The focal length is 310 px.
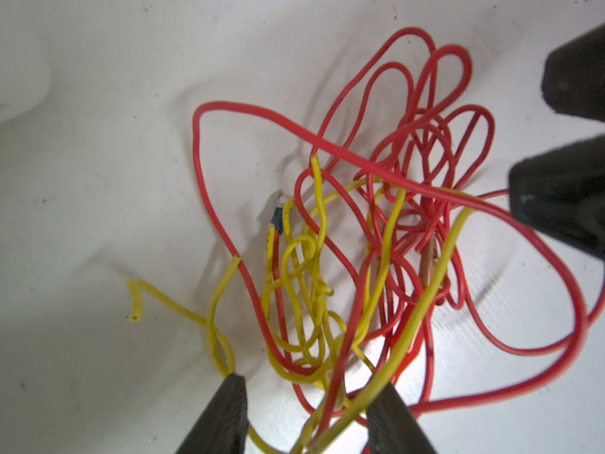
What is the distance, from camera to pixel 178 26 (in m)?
0.151

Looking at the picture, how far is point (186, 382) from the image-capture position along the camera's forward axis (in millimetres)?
136

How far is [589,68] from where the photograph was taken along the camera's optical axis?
0.078 meters

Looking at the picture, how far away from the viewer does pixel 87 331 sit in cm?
13.1

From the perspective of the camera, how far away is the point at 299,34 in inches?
6.42

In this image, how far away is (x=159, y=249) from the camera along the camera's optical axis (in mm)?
139

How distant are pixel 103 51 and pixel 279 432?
183mm

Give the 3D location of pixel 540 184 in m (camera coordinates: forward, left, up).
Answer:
(0.061, -0.048, 0.008)

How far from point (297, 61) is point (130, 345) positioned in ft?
0.493

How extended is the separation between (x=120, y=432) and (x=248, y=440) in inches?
2.06

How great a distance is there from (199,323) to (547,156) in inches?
5.27

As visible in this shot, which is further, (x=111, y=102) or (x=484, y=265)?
(x=484, y=265)

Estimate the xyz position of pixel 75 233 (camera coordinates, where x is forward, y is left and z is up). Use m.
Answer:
(0.134, 0.097, -0.002)

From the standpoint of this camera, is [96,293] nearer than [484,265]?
Yes

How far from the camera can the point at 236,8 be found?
15.8 centimetres

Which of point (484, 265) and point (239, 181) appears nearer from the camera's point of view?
point (239, 181)

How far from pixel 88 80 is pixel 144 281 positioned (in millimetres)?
90

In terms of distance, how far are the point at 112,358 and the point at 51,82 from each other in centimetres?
11.7

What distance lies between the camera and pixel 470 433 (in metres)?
0.158

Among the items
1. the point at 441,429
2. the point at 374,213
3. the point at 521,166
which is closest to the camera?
the point at 521,166

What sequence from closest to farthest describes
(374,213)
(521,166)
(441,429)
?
(521,166) < (374,213) < (441,429)

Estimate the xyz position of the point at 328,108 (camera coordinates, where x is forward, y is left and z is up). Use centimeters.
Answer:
(16.2, -1.4, 5.9)

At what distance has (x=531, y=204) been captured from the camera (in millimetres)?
65
